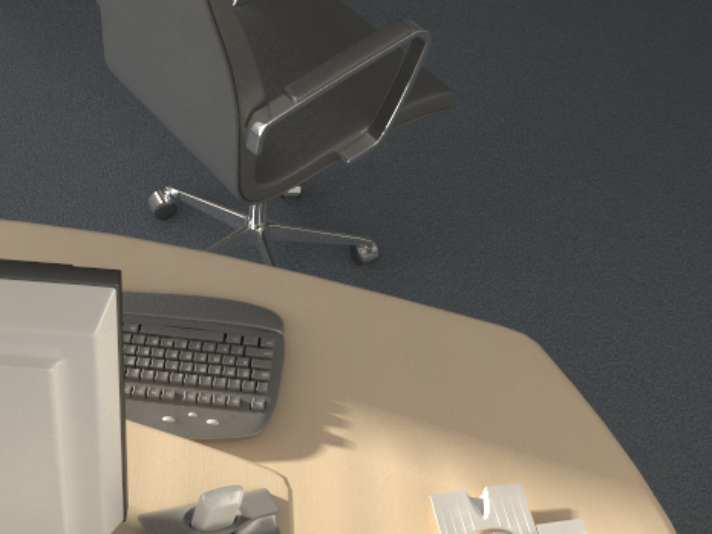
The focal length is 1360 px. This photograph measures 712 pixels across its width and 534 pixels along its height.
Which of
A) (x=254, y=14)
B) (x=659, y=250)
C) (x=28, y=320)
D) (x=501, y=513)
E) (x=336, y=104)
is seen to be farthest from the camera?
(x=659, y=250)

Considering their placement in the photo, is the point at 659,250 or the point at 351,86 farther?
the point at 659,250

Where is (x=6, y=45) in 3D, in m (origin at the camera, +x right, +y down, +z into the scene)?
(-0.95, -0.60, 3.66)

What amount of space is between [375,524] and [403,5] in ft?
8.01

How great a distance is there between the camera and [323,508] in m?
1.81

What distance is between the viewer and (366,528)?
1794mm

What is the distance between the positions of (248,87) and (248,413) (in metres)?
0.73

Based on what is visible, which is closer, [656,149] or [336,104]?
[336,104]

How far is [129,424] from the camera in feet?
5.52

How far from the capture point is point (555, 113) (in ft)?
12.0

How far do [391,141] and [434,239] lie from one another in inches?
14.7

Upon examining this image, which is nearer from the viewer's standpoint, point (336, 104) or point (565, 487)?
point (565, 487)

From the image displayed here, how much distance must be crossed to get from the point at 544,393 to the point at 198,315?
20.4 inches

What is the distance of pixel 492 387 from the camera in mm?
1985

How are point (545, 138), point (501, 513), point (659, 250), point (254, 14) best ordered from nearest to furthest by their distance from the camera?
point (501, 513) → point (254, 14) → point (659, 250) → point (545, 138)

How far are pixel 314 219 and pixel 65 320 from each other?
203cm

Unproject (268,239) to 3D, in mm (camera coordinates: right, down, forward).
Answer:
(-199, -64, 3106)

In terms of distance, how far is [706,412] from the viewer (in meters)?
2.96

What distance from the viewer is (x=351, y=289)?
210cm

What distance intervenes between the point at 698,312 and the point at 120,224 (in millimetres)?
1371

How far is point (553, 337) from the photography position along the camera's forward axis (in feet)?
10.1

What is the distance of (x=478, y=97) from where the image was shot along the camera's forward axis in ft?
12.1

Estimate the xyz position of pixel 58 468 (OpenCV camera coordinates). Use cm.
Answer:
(-30, 20, 139)
